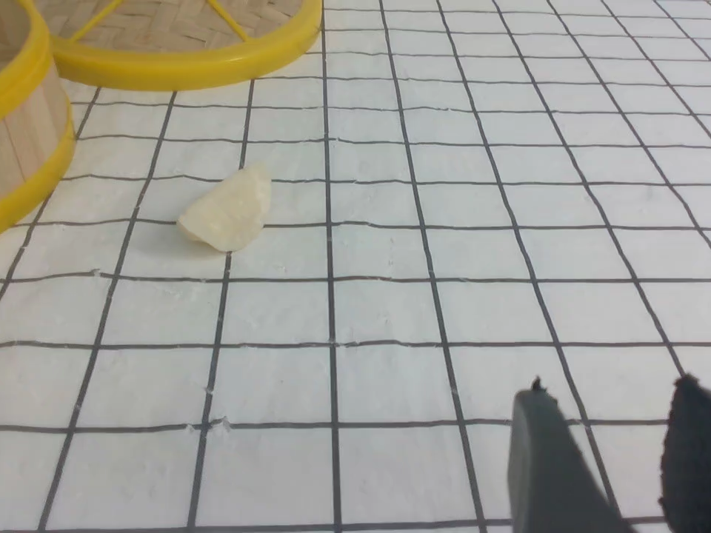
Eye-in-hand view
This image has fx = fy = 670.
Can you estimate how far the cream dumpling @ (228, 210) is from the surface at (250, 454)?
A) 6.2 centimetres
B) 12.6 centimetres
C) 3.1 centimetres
B
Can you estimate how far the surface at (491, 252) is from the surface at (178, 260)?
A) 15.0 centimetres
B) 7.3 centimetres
A
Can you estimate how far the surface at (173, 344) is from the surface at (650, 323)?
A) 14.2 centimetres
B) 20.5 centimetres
B
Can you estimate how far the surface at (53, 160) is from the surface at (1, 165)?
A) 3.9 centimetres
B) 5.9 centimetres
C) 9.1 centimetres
A
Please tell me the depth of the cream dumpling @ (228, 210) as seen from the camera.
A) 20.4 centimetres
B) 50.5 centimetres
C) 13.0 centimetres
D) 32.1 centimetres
D
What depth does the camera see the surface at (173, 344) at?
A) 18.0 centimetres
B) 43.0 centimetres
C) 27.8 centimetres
C
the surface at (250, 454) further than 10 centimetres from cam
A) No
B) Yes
B
